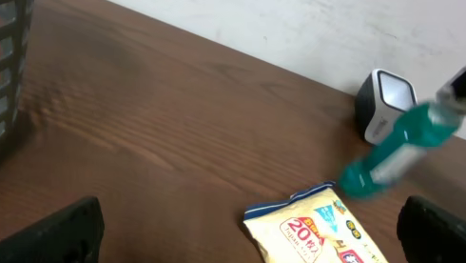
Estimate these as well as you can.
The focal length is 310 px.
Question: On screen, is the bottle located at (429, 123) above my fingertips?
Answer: yes

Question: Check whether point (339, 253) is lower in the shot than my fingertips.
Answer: yes

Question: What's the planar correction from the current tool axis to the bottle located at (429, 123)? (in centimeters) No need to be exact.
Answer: right: 16 centimeters, down: 6 centimeters

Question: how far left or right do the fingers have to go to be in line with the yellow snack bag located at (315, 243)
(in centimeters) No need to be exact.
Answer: right: 6 centimeters

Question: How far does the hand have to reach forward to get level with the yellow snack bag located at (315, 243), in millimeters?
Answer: around 109 millimeters

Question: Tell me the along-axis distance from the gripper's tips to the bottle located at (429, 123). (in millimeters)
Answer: around 166 millimeters

